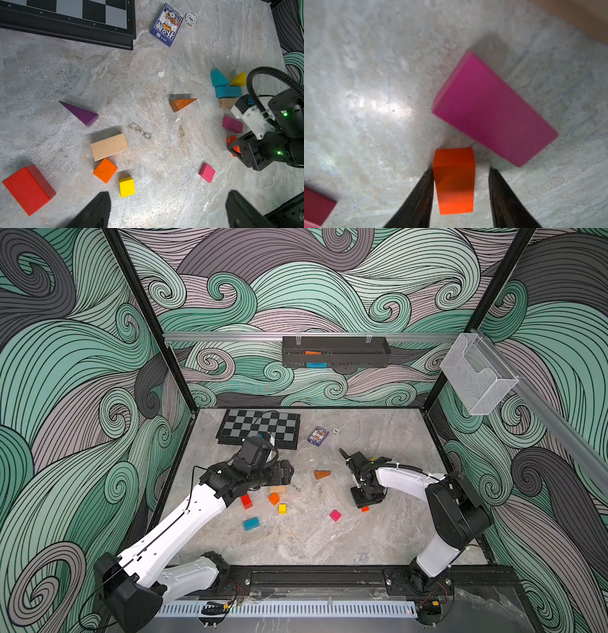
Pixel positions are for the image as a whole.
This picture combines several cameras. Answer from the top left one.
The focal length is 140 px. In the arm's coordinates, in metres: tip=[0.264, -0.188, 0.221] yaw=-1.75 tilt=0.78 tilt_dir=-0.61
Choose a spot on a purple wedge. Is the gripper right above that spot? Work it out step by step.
Purple wedge: at (80, 114)
Spot straight below the gripper: (126, 165)
Offset right in the image ≈ -0.086 m
Offset up in the image ≈ 0.084 m
Image right, in the arm's axes = (cos(yaw), sin(yaw)) = (cos(-1.75), sin(-1.75)) = (-0.178, -0.984)
Image up, in the arm's axes = (-sin(yaw), cos(yaw)) = (0.984, -0.178)
Move = offset right · image right + offset up · image up = -0.086 · (-0.178, -0.984) + 0.084 · (0.984, -0.178) = (0.098, 0.070) m
Goal = tip + move = (0.264, -0.188) + (0.098, 0.070) = (0.362, -0.118) m
Distance to move = √(0.098² + 0.070²) = 0.120 m
Lined up (within 0.02 m)? 0.120 ≥ 0.02, so no
